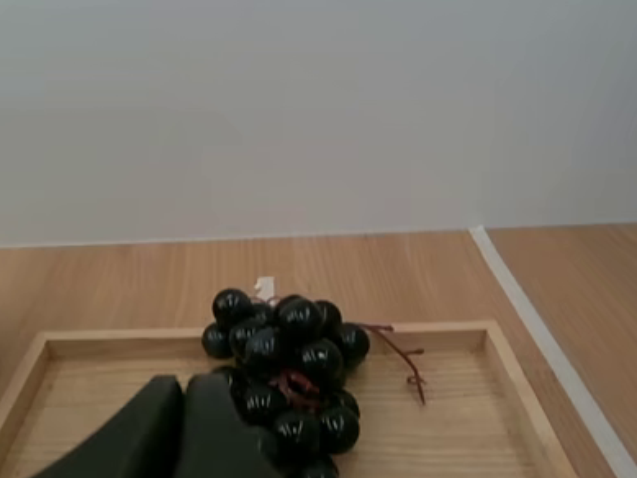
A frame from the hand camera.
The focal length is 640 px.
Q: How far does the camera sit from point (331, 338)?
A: That's 31.6 centimeters.
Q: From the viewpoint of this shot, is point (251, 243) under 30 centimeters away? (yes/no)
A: No.
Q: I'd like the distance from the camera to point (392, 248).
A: Maybe 48.6 centimeters.
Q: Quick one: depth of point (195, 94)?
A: It's 44.4 centimeters away.
